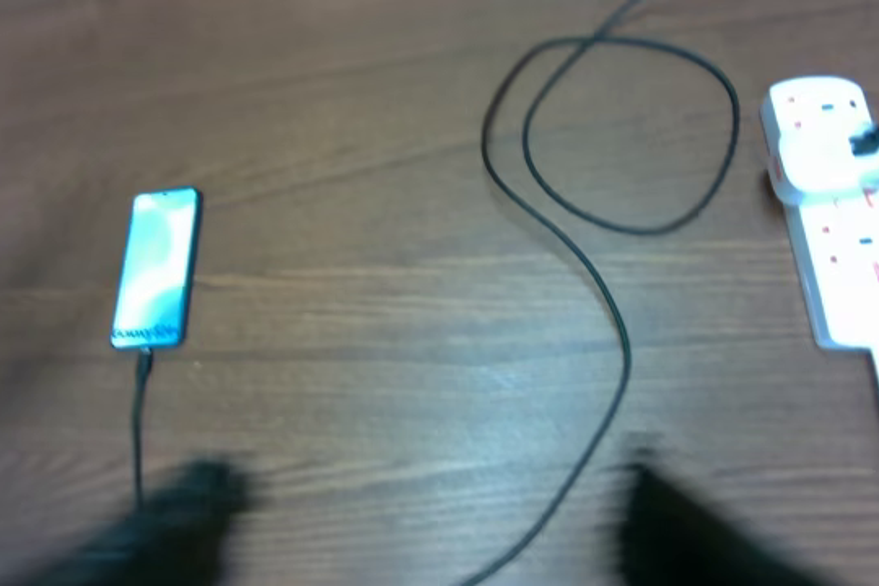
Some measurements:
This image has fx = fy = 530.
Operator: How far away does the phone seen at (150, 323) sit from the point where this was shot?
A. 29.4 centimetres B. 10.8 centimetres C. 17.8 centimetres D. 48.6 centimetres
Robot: D. 48.6 centimetres
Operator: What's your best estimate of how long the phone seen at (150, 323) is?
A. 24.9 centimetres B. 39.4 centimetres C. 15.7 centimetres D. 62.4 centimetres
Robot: C. 15.7 centimetres
